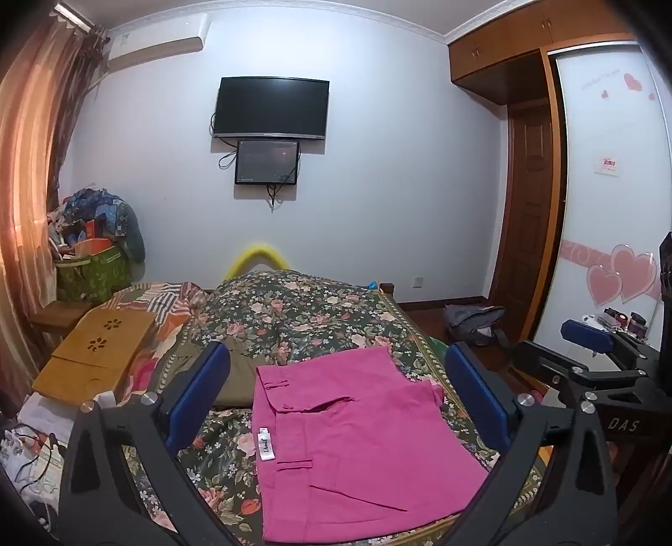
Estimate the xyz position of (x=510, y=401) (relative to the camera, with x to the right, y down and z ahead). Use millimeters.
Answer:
(62, 47, 68)

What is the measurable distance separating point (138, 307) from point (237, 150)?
43.09 inches

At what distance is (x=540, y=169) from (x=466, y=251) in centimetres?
105.1

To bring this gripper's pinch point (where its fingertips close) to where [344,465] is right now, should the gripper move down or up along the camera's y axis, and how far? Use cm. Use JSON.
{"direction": "down", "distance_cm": 21.0}

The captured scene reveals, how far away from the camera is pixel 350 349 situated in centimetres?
58.6

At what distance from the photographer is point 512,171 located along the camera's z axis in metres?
1.856

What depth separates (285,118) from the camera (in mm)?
1412

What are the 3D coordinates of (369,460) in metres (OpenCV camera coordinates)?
(0.042, 0.248, 0.268)

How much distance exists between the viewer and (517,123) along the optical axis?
5.440 feet

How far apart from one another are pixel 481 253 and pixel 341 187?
4.933ft

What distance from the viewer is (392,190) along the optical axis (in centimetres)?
181.4

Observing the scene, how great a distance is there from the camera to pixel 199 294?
1.050m

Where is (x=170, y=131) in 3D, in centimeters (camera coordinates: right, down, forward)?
(-112.7, -94.0, 128.6)

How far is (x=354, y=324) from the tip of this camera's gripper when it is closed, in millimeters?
586

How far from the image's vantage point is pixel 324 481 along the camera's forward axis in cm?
22.7

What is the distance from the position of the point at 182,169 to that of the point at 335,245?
1.215 meters

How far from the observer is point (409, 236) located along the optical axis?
196.1 cm

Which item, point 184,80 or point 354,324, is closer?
point 354,324

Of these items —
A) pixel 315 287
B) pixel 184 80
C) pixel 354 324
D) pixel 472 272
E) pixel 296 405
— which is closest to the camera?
pixel 296 405

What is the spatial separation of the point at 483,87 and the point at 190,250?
8.817ft

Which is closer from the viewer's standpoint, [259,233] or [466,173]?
[259,233]

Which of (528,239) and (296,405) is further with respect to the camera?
(528,239)

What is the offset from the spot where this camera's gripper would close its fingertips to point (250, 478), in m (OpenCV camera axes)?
(-0.115, 0.241, 0.114)

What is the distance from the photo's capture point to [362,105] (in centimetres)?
156.2

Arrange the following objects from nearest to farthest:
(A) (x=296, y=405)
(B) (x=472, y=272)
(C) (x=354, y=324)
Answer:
1. (A) (x=296, y=405)
2. (C) (x=354, y=324)
3. (B) (x=472, y=272)

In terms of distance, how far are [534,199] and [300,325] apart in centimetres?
212.7

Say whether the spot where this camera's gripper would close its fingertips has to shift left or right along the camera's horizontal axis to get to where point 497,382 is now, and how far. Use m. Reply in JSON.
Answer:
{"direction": "right", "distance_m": 0.063}
